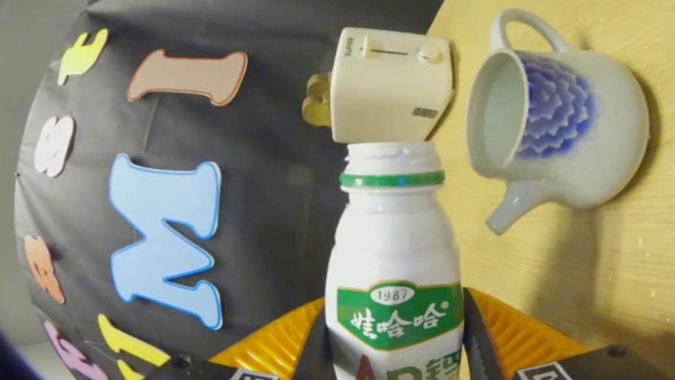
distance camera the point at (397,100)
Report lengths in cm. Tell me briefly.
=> 35.2 cm or so.
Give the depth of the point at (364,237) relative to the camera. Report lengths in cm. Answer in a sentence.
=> Its depth is about 10.2 cm.
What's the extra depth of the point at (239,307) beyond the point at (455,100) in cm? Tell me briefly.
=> Around 15.4 cm, I think.
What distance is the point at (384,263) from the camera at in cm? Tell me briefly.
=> Depth: 9.6 cm.
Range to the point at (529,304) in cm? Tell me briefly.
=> 16.8 cm from the camera.
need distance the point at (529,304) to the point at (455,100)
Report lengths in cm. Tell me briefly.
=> Somewhere around 32.3 cm.
